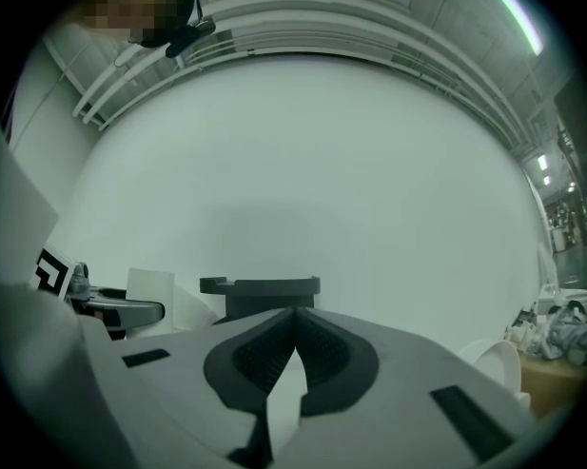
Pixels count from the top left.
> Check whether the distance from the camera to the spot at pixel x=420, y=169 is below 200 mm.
no
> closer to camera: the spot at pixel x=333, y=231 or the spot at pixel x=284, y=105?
the spot at pixel x=333, y=231
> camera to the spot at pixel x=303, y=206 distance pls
303 mm
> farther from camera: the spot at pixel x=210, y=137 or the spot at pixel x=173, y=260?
the spot at pixel x=210, y=137
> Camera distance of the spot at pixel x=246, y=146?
355 mm
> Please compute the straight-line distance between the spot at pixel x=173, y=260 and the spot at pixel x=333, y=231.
372 mm
